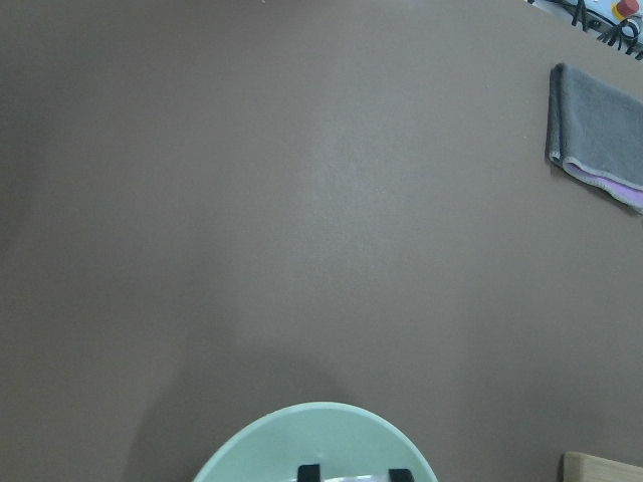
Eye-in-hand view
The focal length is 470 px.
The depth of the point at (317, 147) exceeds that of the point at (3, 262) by 92 mm.
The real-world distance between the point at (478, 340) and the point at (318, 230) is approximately 139 mm.
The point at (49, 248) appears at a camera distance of 256 mm.
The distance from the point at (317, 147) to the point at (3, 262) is 205 mm.
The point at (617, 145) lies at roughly 449 mm from the camera.
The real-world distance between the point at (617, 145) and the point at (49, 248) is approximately 485 mm.
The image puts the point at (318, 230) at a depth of 317 mm.
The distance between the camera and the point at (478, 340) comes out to 333 mm.
